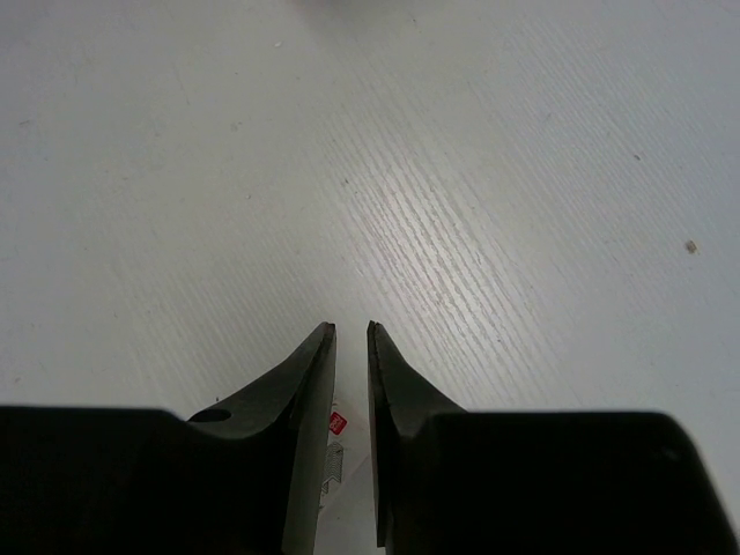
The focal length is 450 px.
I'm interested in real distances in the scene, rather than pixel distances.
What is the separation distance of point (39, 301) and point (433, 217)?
220 mm

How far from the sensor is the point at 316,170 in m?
0.25

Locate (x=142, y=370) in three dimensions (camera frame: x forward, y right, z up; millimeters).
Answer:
(240, -122, -46)

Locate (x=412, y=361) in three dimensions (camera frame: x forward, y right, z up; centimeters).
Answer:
(23.6, 2.2, -4.0)

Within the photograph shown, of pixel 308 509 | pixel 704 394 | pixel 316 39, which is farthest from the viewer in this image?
pixel 316 39

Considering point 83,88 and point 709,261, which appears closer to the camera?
point 709,261

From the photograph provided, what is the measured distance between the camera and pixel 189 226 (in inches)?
9.74

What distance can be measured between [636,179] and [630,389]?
0.11m

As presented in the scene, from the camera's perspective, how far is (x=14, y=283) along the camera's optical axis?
9.75 inches

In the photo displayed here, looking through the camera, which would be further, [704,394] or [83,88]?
[83,88]

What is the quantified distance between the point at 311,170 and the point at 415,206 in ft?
0.20

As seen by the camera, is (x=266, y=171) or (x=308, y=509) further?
(x=266, y=171)

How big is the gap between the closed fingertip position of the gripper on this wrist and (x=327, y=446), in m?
0.10

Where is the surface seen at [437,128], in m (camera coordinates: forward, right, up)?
(0.248, 0.037, 0.085)

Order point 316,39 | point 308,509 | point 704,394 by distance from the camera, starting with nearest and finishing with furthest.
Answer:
point 308,509, point 704,394, point 316,39

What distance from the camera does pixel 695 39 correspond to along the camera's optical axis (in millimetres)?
249

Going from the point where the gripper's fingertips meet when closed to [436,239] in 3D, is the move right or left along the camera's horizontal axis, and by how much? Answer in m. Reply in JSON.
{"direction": "right", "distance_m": 0.042}

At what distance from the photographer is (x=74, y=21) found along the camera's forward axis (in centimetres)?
26.2

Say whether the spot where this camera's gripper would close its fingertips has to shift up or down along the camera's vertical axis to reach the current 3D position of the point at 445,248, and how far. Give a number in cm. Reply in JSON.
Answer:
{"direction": "up", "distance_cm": 3.6}

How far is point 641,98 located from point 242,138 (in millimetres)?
221

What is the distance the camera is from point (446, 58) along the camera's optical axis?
252 millimetres

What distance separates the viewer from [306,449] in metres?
0.09

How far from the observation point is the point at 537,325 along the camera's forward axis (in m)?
0.24

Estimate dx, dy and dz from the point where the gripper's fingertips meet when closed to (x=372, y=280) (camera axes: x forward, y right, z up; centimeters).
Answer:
(9.2, 0.8, 1.9)

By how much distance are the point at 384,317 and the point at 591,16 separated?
0.20m

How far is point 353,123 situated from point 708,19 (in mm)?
206

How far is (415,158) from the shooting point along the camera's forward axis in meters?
0.25
